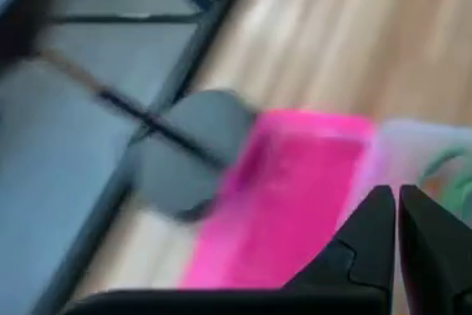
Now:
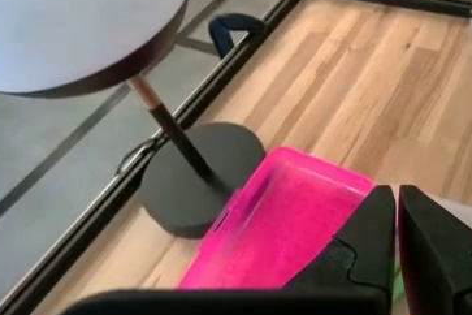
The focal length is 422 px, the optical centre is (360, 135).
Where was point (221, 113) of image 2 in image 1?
[210, 82]
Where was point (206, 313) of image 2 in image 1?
on the gripper
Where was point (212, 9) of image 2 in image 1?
out of view
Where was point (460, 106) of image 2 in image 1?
[471, 2]
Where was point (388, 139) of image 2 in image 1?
[389, 66]
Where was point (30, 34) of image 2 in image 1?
out of view
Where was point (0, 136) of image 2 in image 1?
[80, 149]
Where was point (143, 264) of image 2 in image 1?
[156, 260]
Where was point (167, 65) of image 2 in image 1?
hidden
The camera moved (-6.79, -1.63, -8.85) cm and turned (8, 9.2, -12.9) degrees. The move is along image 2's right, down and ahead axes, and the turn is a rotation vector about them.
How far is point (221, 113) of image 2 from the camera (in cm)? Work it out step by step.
Match in image 1: (210, 82)
Lens distortion: small
Without the rotation = (210, 82) rotated by (-8, -9.2, 12.9) degrees = (142, 97)
Disparity in x = 142 - 221 = -79 px
Pixels from centre = 142 - 360 = -218 px
Depth = (focal length × move right - pixels from centre × move ahead) / disparity = (422 × (-6.79) - (-218) × (-8.85)) / (-79) = (-2865.38 - 1929.3) / (-79) = -4794.68 / (-79) = 60.7 cm
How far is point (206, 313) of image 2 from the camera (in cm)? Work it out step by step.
Match in image 1: it moves with the camera, so can't triangulate
Depth by eye ≈ 3.5 cm
